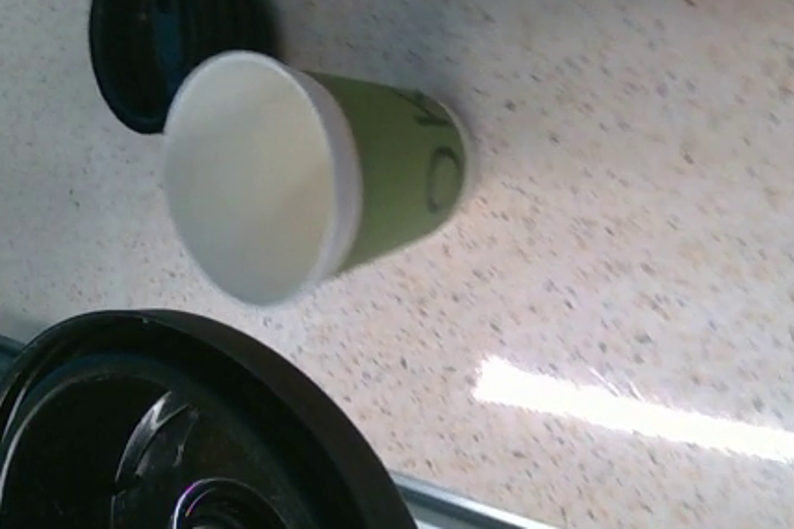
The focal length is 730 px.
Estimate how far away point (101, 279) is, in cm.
52.6
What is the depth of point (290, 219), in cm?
30.9
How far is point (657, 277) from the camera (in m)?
0.284
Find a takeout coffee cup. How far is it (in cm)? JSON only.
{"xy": [384, 180], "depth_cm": 25.0}
